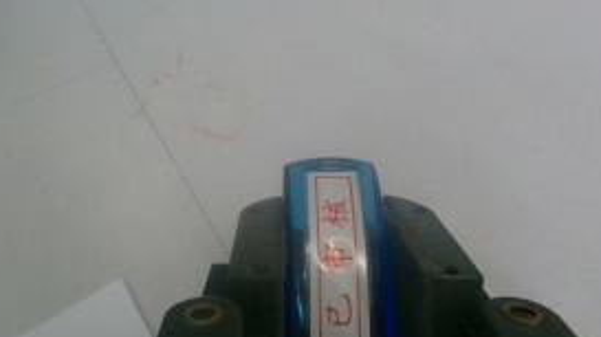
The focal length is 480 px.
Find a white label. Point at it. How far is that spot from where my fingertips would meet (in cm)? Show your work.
Where the fingertips would meet: pixel (327, 238), depth ≈ 11.2 cm
White label: pixel (340, 316), depth ≈ 8.6 cm
Forward = object depth - fingertip depth = 8.6 - 11.2 = -2.6 cm
Right of the fingertips ≈ 0.0 cm
Down from the fingertips ≈ 1.2 cm
Distance = sqrt(forward^2 + right^2 + down^2) = sqrt((-2.6)^2 + 0.0^2 + 1.2^2) = 2.9 cm
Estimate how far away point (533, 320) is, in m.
0.069
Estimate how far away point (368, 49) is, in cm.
21.0
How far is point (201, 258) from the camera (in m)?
0.168
